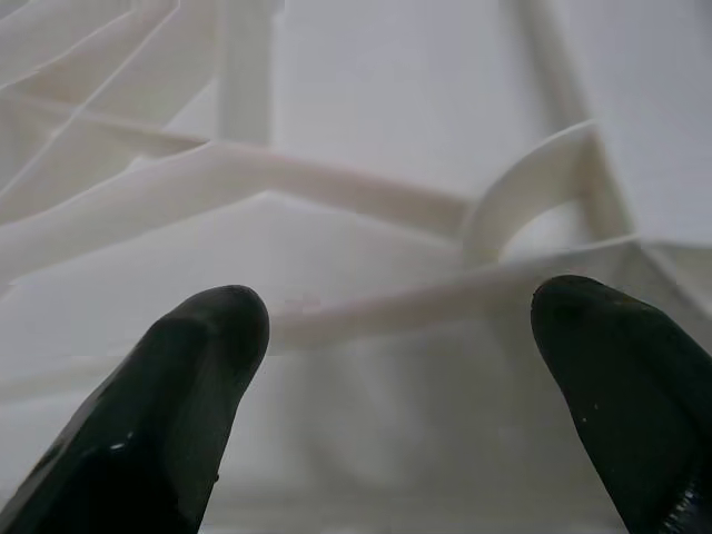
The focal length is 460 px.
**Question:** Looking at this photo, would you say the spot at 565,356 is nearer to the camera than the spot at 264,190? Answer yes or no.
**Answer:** Yes.

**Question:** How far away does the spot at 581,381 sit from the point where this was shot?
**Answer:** Seen from the camera, the spot at 581,381 lies at a depth of 8cm.

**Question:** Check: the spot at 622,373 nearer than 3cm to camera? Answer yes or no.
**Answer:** No.

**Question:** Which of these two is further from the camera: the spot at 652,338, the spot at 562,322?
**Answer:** Of the spot at 652,338 and the spot at 562,322, the more remote from the camera is the spot at 562,322.

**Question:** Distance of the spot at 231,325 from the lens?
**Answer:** The camera sees the spot at 231,325 at a depth of 8cm.

